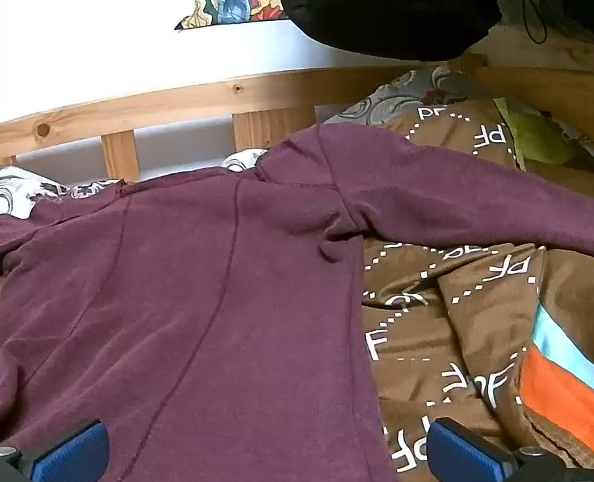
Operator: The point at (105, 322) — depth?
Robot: It's roughly 36.9 cm from the lens.
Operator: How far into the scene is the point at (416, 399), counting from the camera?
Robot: Close to 25.6 cm.
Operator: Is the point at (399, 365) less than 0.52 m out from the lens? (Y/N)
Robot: Y
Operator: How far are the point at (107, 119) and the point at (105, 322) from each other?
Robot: Straight line: 37.4 cm.
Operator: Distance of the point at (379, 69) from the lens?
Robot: It's 69.3 cm away.
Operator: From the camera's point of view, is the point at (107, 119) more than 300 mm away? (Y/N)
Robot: Y
